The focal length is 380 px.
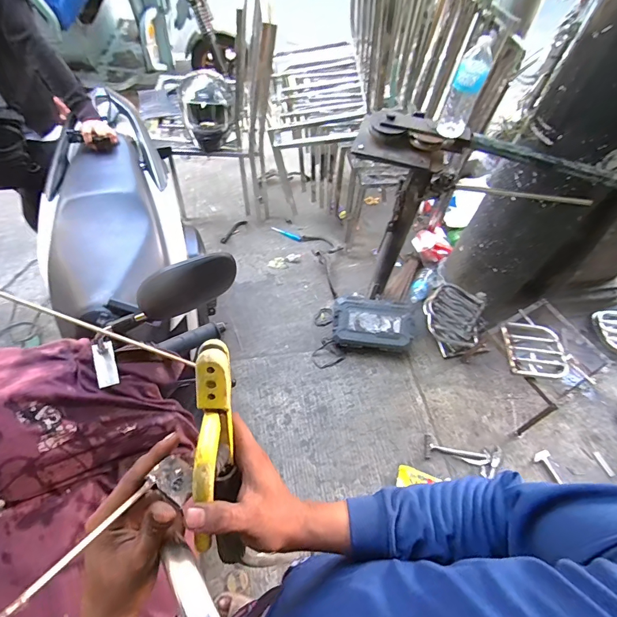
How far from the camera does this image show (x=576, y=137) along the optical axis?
1208mm

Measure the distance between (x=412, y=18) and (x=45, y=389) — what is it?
6.428 ft

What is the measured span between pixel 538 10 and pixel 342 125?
109.0 cm

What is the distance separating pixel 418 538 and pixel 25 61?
5.435 feet

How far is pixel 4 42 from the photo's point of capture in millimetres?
1135

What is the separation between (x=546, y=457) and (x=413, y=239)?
1216 mm

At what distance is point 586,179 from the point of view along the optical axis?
1203mm

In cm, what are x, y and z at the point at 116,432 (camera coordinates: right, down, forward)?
(-29.4, 19.0, 57.5)

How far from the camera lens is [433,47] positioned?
5.848ft

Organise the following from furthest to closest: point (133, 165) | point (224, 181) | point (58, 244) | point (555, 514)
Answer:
point (224, 181)
point (133, 165)
point (58, 244)
point (555, 514)

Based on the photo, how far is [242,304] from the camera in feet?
6.32

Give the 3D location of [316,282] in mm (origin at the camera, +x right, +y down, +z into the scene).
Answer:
(44, -135, 1981)

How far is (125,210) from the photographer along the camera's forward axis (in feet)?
3.65

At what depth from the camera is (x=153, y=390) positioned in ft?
1.97

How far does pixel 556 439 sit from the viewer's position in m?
1.65

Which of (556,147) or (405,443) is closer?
(556,147)

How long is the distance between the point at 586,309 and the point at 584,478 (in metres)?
0.85

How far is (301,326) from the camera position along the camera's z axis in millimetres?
1899

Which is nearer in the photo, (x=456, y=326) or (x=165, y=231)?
(x=165, y=231)

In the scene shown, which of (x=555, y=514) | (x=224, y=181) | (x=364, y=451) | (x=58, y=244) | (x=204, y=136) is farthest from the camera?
(x=224, y=181)

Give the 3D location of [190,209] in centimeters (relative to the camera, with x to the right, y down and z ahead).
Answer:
(-70.9, -59.5, 225.8)

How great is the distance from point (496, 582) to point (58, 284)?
3.792 feet

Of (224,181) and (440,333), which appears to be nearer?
(440,333)
